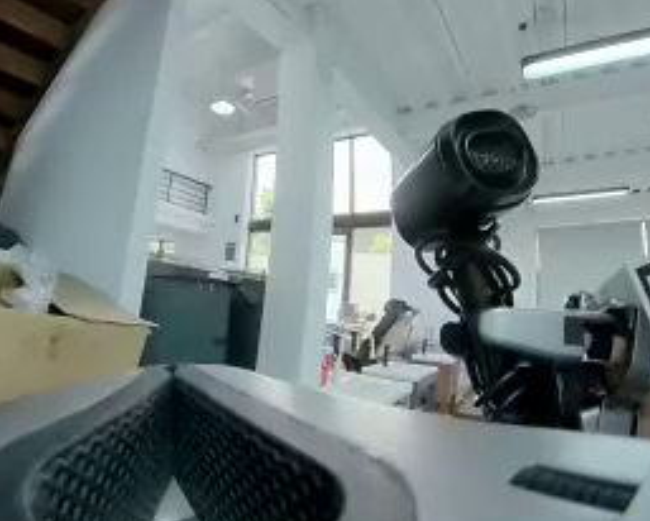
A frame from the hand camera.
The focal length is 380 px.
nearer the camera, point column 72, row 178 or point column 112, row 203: point column 112, row 203
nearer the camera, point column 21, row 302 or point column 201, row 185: point column 21, row 302
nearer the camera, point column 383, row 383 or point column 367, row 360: point column 383, row 383
